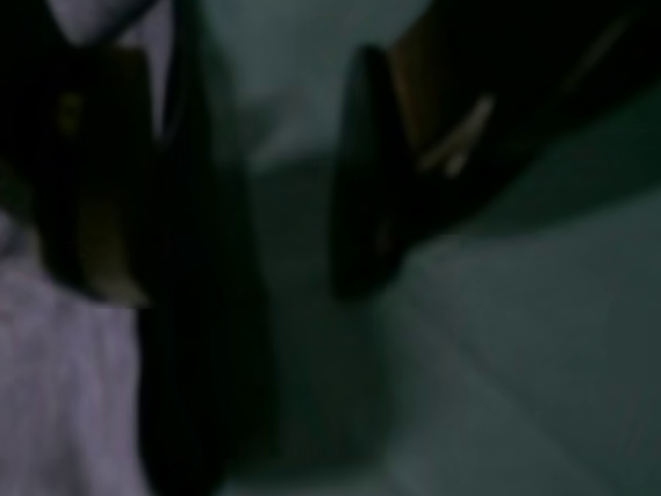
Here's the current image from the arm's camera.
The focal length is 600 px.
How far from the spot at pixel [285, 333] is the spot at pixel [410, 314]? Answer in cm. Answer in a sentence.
The spot at pixel [410, 314] and the spot at pixel [285, 333] sit about 3.2 cm from each other.
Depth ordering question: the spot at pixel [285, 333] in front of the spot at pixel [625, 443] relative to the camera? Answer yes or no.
no
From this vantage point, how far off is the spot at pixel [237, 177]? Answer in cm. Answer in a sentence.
The range from the camera to the spot at pixel [237, 177] is 15.4 cm.
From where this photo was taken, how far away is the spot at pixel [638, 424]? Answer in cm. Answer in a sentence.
As far as I can tell, the spot at pixel [638, 424] is 10.8 cm from the camera.
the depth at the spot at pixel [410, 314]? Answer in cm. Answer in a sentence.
In camera coordinates, the spot at pixel [410, 314] has a depth of 12.7 cm.
